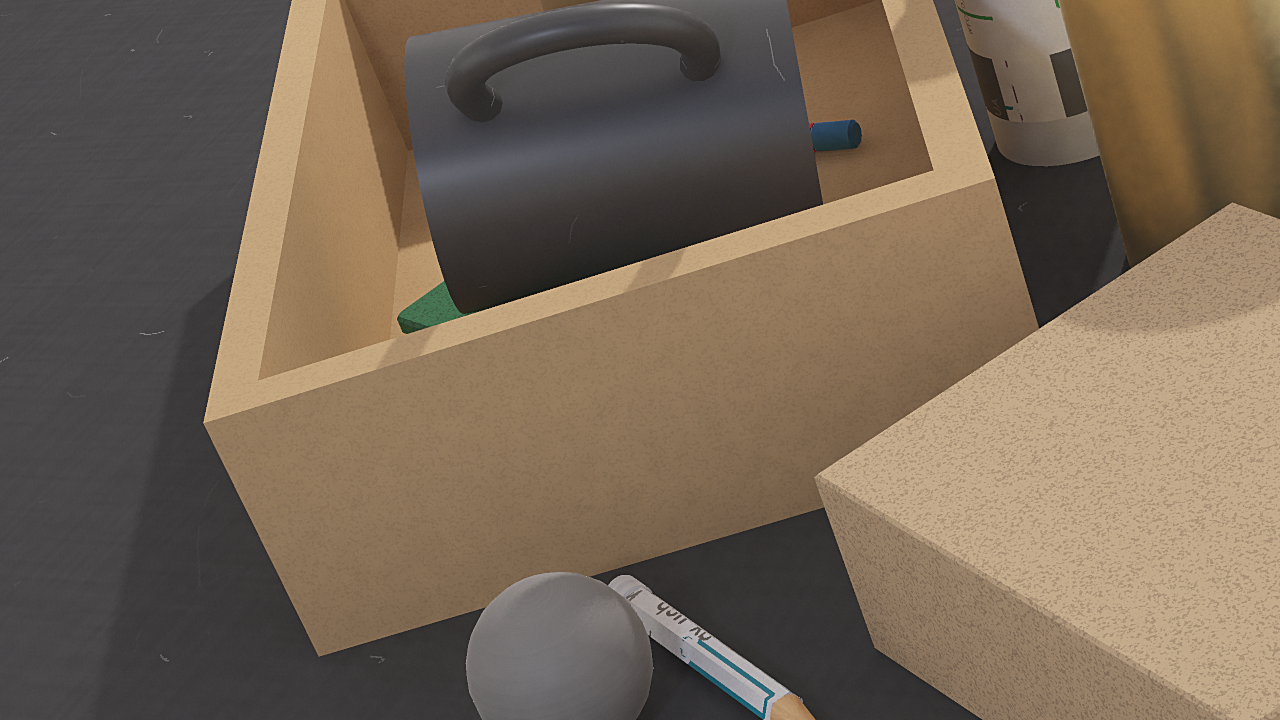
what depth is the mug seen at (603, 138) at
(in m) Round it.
0.66m
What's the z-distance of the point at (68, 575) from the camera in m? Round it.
0.75m
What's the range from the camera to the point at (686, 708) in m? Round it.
0.60m
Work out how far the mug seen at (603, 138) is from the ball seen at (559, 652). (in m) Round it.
0.15m
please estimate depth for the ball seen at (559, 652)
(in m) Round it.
0.57m
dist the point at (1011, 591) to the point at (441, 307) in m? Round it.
0.26m
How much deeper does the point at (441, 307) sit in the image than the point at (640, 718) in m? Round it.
0.13m
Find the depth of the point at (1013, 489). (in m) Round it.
0.54m
